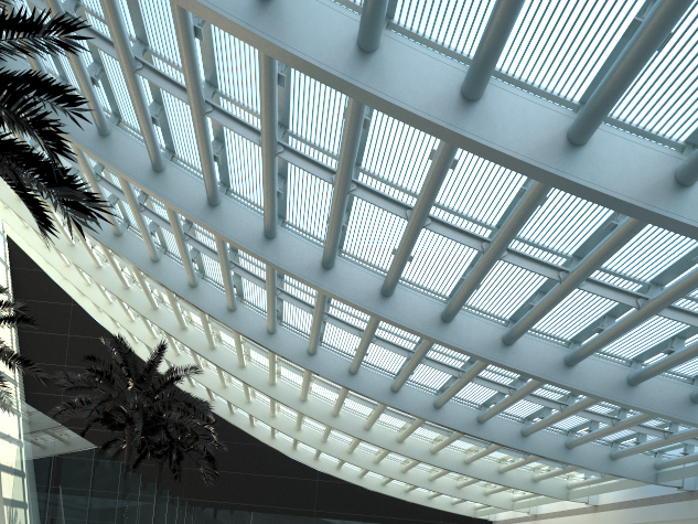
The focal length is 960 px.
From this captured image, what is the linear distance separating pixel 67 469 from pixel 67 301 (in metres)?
26.4

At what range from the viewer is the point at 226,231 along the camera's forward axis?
47.7ft

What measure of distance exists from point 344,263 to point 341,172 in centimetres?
353

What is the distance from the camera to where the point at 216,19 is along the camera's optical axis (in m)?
8.79

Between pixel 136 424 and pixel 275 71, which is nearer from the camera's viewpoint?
pixel 275 71

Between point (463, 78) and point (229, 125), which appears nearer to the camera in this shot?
point (463, 78)

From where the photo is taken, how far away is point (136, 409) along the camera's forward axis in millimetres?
26606

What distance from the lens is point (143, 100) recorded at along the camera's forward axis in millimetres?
12675

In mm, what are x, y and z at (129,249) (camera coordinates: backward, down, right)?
(-20631, -259, -4609)

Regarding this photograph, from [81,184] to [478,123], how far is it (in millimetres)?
4068

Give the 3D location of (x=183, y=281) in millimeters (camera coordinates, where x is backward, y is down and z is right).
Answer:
(-20517, 401, -3468)

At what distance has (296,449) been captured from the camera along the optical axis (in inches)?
1482

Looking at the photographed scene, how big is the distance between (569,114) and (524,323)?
5.03 metres

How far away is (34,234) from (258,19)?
26.4 metres

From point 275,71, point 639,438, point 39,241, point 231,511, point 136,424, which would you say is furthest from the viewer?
point 231,511

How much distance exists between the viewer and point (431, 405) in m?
20.1

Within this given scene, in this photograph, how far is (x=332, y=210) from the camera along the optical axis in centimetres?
1229

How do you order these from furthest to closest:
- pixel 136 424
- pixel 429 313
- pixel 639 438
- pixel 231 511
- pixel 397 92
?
pixel 231 511, pixel 136 424, pixel 639 438, pixel 429 313, pixel 397 92

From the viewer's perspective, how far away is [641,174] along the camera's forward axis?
8.54 m

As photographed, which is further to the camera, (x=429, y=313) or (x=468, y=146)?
(x=429, y=313)

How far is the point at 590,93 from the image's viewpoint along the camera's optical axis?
8.59 meters

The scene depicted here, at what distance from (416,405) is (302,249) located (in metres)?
6.72

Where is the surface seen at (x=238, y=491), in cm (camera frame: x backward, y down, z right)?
(-3750, 899, -438)
